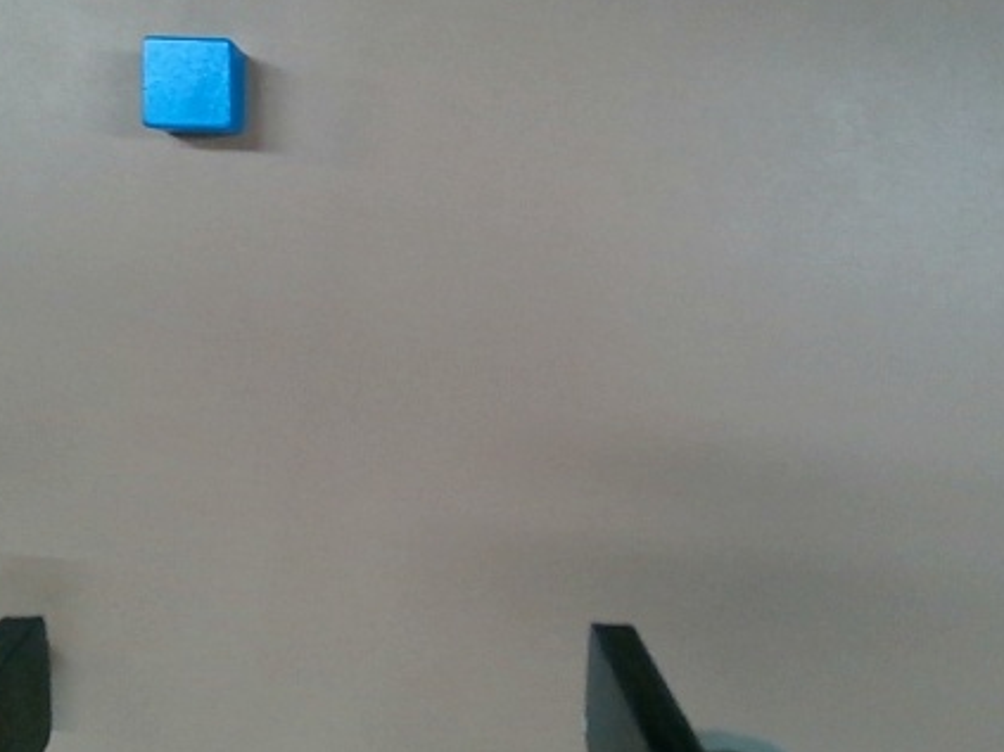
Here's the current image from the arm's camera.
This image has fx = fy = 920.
<question>the blue block seen at x=195, y=72 how wide
A. 35 millimeters
B. 54 millimeters</question>
<answer>B</answer>
<question>What's the distance from my viewpoint to the blue block seen at x=195, y=72?
A. 900 millimeters
B. 501 millimeters</question>
<answer>B</answer>
